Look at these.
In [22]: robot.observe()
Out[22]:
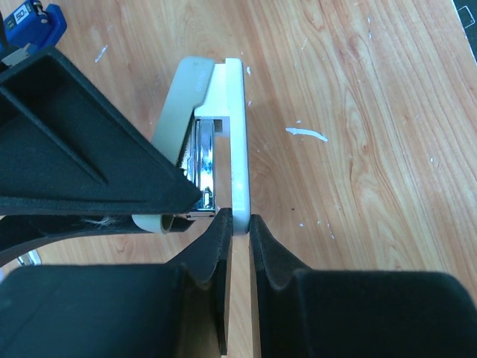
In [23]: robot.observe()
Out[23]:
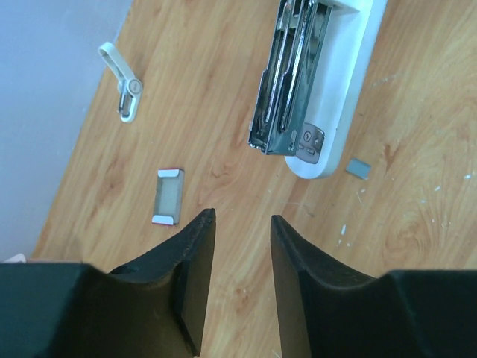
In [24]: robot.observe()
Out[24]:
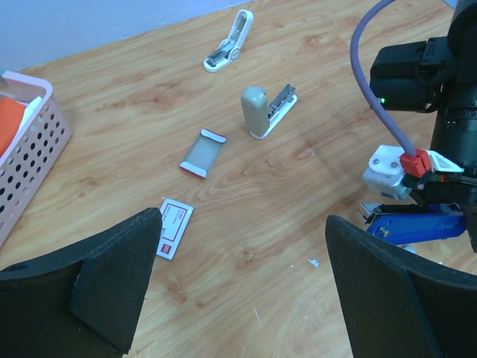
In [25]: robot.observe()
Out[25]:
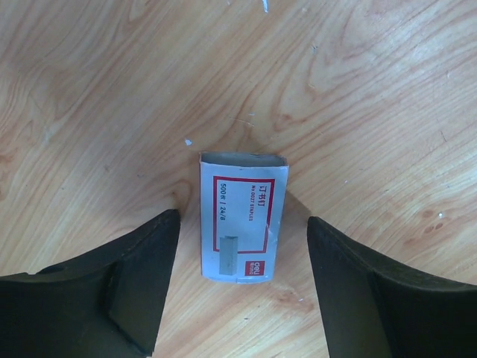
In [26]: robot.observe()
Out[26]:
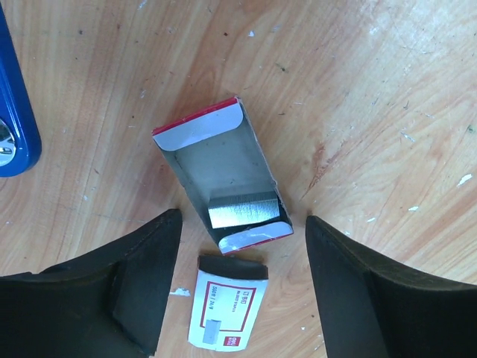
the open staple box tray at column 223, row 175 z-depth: 138 mm
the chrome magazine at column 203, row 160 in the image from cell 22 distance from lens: 147 mm
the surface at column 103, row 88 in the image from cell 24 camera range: 451 mm
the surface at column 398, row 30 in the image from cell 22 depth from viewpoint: 187 mm
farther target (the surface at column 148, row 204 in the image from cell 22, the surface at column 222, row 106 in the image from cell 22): The surface at column 222, row 106 in the image from cell 22
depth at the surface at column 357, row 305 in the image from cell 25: 79 mm
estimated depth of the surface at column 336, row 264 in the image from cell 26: 96 mm
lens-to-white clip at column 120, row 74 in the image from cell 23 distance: 437 mm
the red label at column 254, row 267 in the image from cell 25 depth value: 151 mm
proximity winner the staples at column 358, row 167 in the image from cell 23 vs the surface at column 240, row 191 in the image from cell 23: The staples at column 358, row 167 in the image from cell 23
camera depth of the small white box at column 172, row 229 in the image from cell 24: 347 mm
